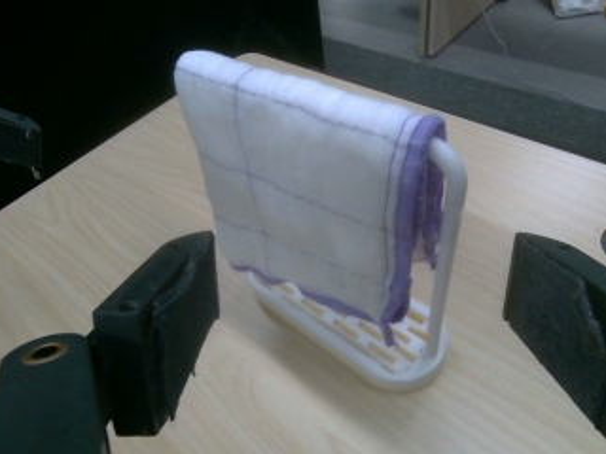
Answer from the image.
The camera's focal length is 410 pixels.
What depth would a depth sensor at the camera report for the spot at 391,419, in cm? About 26.5 cm
Identify the one closer to the camera: the spot at 78,150 or the spot at 182,307. The spot at 182,307
depth of the spot at 565,63 relative to the spot at 552,131, how much more
[cm] About 21.5 cm
how much further back is the spot at 267,426 compared to the spot at 156,354
[cm] About 20.9 cm
How far apart are the spot at 391,419 and the spot at 78,150 in real space, point to point, in cm? About 123.0 cm
Measure the spot at 267,426 to the spot at 565,63, straight line. [cm] About 176.7 cm
Can you estimate how far the spot at 156,354 is from the spot at 182,307, in cm? About 1.0 cm
